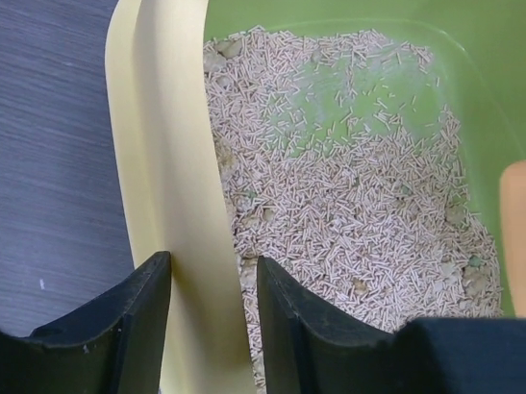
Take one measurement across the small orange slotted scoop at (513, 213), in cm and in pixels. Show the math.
True size ≈ 10.3 cm
Edges: (513, 164), (513, 303)
Apparent size = 303 - 164 = 139 px
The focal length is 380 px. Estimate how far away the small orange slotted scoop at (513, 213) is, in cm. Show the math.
Depth = focal length * true size / apparent size = 380 * 10.3 / 139 = 28.2 cm
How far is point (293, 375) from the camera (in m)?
0.078
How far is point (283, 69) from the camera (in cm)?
26.3
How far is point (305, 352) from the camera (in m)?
0.070
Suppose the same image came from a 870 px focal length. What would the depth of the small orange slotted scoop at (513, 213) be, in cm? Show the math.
Depth = focal length * true size / apparent size = 870 * 10.3 / 139 = 64.5 cm
